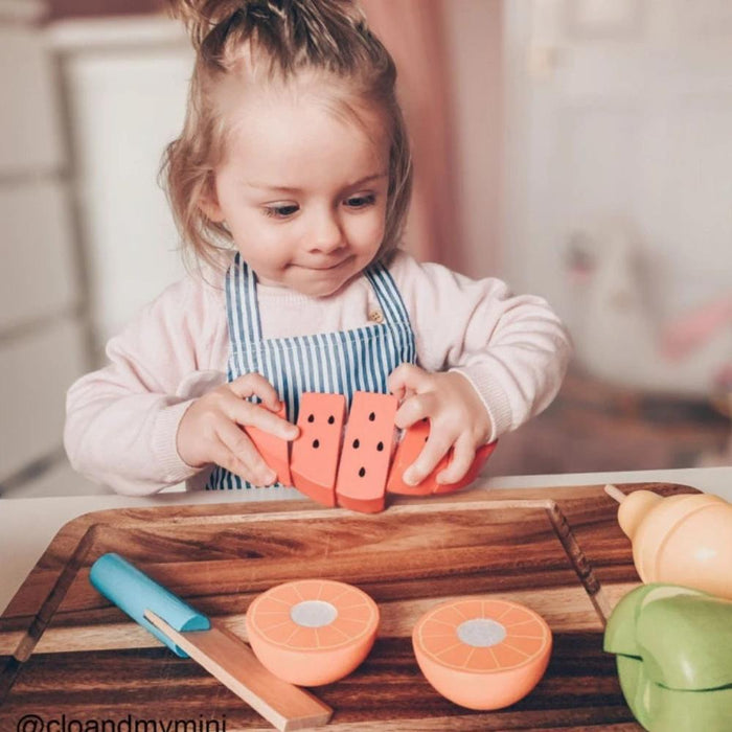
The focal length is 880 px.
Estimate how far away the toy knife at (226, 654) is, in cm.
49.9
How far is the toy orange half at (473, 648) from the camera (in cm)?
46.2
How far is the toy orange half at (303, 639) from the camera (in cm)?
48.5
